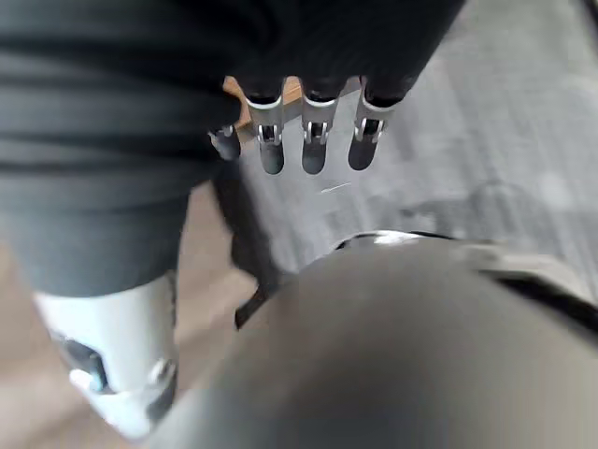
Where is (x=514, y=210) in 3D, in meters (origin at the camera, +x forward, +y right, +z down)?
(0.551, 0.436, -0.048)

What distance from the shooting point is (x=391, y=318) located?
11.9cm

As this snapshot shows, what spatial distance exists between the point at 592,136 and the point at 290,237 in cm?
64.9

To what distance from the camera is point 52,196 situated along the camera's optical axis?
0.218 feet

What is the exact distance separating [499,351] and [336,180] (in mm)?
645

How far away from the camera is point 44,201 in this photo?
0.068 metres

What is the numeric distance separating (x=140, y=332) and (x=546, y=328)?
17.1cm

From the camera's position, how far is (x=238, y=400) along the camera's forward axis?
0.322 ft

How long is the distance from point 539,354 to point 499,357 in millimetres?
17

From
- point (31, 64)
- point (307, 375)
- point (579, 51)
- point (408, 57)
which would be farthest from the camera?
point (579, 51)

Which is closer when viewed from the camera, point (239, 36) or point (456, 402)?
point (239, 36)

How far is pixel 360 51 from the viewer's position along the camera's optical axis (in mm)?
67

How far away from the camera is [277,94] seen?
0.412 ft

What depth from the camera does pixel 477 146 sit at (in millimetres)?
572

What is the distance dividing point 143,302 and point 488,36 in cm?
75.8

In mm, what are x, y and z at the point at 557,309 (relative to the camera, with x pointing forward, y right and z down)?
(133, 127, 35)

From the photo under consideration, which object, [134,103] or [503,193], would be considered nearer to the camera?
[134,103]

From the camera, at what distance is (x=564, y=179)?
517 mm

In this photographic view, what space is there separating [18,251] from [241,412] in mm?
91

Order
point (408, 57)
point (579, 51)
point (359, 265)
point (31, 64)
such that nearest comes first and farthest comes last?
point (31, 64) → point (408, 57) → point (359, 265) → point (579, 51)

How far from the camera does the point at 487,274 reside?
6.00 inches

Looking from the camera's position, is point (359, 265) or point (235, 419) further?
point (359, 265)

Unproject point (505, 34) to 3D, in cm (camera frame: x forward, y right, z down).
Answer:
(53.8, 41.5, -39.1)
